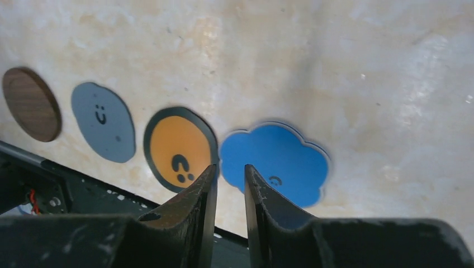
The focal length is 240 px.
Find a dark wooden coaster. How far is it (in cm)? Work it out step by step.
Pixel: (32, 103)
Endpoints: (14, 67), (50, 140)
Size in the image = sqrt((50 - 14)^2 + (140 - 67)^2) = 81 px
Actual size ≈ 8.8 cm
Depth = focal length * actual size / size in the image = 240 * 8.8 / 81 = 26.1 cm
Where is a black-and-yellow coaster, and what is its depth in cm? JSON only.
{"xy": [180, 142], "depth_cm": 21.7}
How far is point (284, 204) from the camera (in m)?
0.09
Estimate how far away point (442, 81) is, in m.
0.13
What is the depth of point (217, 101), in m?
0.19
